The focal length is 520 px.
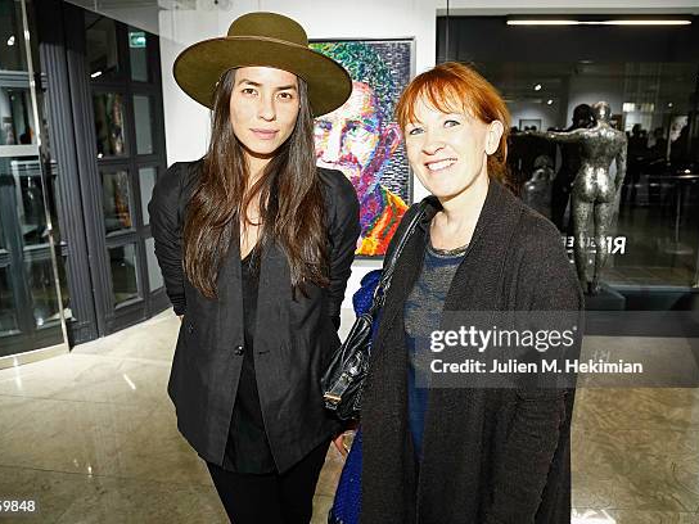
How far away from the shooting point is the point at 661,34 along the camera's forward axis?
11.7 ft

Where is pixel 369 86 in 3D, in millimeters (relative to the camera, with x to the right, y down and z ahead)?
(129, -1139, 3349)

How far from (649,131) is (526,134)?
3.54 ft

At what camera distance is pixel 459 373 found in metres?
1.09

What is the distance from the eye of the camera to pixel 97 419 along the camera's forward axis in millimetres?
2849

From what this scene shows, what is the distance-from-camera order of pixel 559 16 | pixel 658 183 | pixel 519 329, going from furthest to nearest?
1. pixel 658 183
2. pixel 559 16
3. pixel 519 329

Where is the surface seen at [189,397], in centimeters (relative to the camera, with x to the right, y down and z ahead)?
(-41, 35, 131)

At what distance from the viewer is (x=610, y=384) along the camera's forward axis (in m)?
3.28

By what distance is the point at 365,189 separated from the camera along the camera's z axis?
360 cm

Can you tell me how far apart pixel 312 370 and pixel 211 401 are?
259 millimetres

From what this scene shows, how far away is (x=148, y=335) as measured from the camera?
13.3 ft

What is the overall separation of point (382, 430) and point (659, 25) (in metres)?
3.69

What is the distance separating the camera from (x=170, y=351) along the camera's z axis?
3762 millimetres

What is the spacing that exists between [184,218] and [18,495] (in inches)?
69.1

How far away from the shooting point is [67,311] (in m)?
3.83

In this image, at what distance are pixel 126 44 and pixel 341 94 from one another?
3.26 metres

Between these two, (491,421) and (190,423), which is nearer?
(491,421)

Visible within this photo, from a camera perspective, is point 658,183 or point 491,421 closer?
point 491,421

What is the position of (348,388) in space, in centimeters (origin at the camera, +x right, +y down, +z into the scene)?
(0, 32, 129)

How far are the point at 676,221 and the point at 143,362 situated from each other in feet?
14.9

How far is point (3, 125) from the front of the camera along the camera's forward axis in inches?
132

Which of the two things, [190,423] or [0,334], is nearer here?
[190,423]

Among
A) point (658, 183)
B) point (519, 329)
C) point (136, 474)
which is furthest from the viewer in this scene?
point (658, 183)
